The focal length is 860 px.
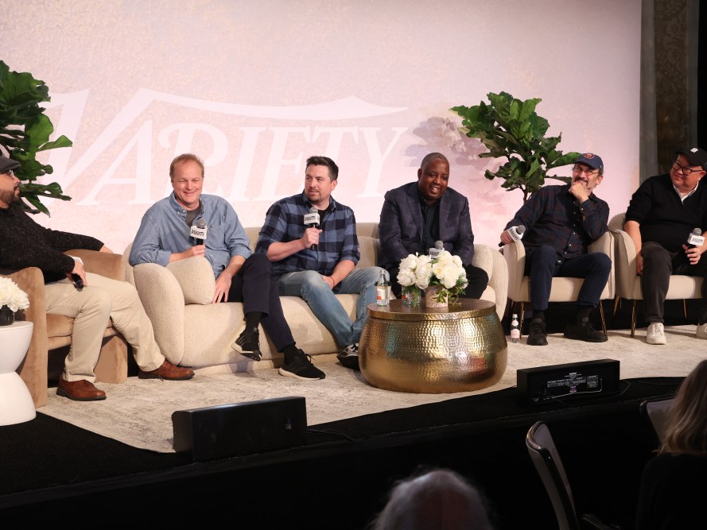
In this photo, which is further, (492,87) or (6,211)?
(492,87)

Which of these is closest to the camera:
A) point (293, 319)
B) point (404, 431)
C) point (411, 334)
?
point (404, 431)

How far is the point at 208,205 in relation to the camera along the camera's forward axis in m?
4.57

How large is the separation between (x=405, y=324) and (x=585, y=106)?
14.4 ft

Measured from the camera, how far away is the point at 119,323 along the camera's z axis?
3997mm

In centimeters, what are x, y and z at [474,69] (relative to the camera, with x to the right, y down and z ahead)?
(97, -156, 688)

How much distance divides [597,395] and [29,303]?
2.43 metres

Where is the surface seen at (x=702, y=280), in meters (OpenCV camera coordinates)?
(2.20, 0.10, 5.44)

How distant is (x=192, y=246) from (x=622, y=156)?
4.57 meters

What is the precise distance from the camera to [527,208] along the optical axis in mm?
5472

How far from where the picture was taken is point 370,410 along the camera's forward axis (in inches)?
140

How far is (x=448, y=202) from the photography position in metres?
4.98

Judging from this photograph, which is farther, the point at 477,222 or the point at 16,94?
the point at 477,222

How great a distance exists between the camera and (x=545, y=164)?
670 centimetres

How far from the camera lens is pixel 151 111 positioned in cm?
558

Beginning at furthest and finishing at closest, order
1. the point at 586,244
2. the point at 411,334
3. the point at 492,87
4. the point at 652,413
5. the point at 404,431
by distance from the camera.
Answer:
the point at 492,87 → the point at 586,244 → the point at 411,334 → the point at 404,431 → the point at 652,413

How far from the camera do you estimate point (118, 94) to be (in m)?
5.46

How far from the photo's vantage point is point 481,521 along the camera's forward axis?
1.02m

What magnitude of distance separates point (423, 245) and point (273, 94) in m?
1.77

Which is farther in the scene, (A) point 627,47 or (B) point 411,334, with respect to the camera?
(A) point 627,47

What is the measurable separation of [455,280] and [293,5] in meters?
2.98

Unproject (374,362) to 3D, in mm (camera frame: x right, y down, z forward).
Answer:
(94, 444, 3898)

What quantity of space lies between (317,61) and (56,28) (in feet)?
5.91
